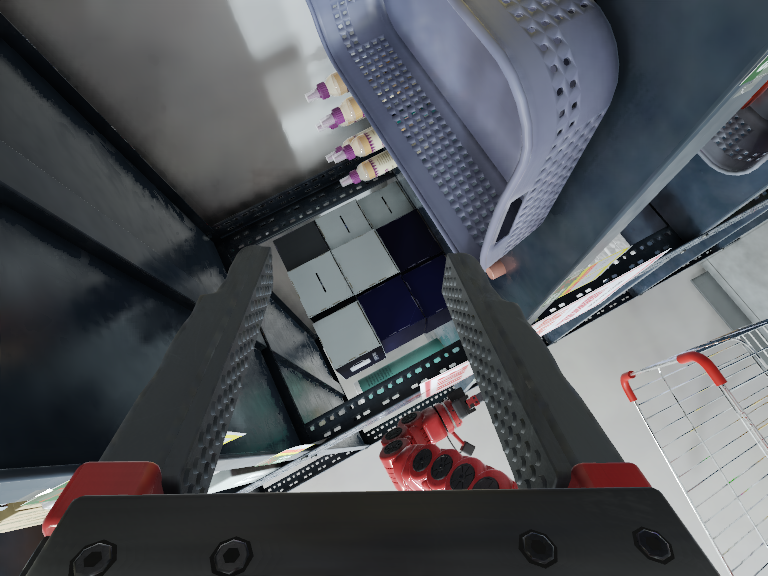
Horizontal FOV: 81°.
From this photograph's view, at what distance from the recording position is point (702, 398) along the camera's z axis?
5.895ft

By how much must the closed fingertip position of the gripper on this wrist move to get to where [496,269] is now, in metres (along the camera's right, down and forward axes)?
(0.161, -0.018, 0.435)

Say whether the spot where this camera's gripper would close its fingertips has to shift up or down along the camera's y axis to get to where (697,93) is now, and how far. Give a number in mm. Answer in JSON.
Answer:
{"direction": "up", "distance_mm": 94}

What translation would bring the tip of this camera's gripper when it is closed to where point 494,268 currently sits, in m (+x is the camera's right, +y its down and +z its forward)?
(0.158, -0.020, 0.436)

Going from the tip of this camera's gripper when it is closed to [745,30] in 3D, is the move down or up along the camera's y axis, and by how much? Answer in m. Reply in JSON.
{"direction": "up", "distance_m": 0.107}

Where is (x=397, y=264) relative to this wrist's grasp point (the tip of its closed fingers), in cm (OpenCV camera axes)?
(3.5, -3.8, 68.2)

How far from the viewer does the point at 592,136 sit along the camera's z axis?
321 mm

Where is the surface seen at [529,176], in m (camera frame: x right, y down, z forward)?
(0.092, -0.071, 0.283)

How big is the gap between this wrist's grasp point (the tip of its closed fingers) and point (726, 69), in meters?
0.203

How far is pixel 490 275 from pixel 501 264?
2.1cm

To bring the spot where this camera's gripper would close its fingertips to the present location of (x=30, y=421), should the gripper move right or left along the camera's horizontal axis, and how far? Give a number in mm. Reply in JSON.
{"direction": "left", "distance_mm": 181}

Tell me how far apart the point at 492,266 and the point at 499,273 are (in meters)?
0.013

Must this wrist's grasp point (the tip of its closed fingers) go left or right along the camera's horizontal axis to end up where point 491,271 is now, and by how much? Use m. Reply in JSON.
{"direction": "right", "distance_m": 0.154}

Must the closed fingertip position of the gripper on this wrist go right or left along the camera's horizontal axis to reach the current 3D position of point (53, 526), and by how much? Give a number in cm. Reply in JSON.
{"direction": "left", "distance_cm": 3.7}

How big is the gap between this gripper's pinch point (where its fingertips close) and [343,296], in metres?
0.663

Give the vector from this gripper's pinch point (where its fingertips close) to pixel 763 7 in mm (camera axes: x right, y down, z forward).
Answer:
(168, -111, 19)

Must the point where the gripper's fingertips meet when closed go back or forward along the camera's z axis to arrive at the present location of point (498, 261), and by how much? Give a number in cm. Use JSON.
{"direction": "forward", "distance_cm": 44.1}

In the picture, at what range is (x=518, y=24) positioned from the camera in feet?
0.782

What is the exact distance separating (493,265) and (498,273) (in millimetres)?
13

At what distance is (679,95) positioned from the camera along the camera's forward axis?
242 mm
